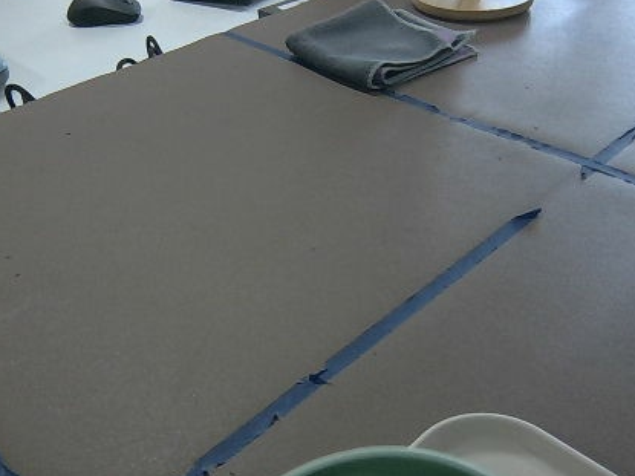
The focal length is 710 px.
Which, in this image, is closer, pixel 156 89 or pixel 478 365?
pixel 478 365

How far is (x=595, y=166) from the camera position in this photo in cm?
47.8

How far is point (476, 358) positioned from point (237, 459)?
122 mm

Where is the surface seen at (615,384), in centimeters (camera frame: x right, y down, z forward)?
(13.6, 6.7, 31.8)

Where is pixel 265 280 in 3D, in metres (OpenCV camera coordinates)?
(-0.029, 0.024, 0.393)

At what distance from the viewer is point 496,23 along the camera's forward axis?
70.6 centimetres

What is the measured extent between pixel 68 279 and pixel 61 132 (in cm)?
19.4

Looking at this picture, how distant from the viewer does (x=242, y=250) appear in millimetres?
417

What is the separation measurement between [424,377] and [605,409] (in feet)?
0.263

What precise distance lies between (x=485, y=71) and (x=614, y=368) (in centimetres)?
35.2

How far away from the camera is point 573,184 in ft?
1.509

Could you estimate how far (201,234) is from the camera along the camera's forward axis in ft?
1.420

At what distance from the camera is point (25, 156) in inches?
20.72

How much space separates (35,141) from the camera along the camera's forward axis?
0.544m

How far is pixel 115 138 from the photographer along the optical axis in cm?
54.3

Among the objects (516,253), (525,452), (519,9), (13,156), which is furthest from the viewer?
(519,9)

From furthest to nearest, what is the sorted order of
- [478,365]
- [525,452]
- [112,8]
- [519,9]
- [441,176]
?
[112,8] > [519,9] > [441,176] > [478,365] > [525,452]

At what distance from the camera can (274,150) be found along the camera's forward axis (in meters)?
0.516

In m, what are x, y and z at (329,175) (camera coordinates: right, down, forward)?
(0.008, -0.042, 0.484)

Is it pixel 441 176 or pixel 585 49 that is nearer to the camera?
pixel 441 176

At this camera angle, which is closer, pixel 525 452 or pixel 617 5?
pixel 525 452

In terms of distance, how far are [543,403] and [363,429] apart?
0.268ft

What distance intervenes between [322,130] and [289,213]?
0.369 feet
